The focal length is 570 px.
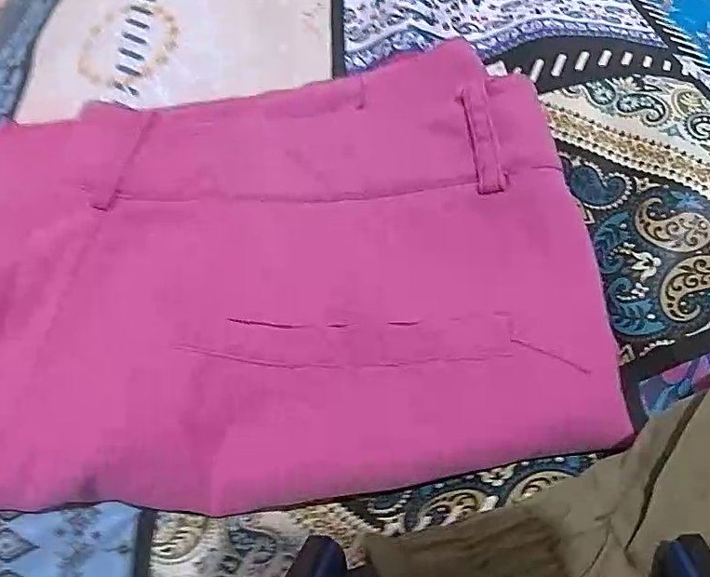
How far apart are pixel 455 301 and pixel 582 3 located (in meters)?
0.198

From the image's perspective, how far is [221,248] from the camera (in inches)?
7.85

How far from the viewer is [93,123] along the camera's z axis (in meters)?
0.230

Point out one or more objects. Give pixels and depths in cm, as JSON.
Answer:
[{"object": "folded magenta pants", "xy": [261, 292], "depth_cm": 18.9}]

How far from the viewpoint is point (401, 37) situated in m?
0.248

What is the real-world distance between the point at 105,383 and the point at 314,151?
112mm

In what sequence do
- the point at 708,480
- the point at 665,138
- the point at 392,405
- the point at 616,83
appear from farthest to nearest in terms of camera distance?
the point at 616,83 > the point at 665,138 > the point at 392,405 > the point at 708,480

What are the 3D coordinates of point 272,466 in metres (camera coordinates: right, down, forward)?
(-0.026, 0.052, 0.166)

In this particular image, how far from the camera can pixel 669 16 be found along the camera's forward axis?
0.258m

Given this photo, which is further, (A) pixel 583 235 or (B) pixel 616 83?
(B) pixel 616 83

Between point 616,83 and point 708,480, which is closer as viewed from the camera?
point 708,480

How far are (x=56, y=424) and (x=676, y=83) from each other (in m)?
0.266

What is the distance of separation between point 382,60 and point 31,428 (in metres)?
0.204

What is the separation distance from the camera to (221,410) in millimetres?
173

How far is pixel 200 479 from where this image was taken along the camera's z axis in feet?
0.551

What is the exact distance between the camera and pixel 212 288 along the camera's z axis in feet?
0.629

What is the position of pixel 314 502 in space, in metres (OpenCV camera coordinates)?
(-0.014, 0.064, 0.166)

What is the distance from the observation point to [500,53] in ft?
0.775
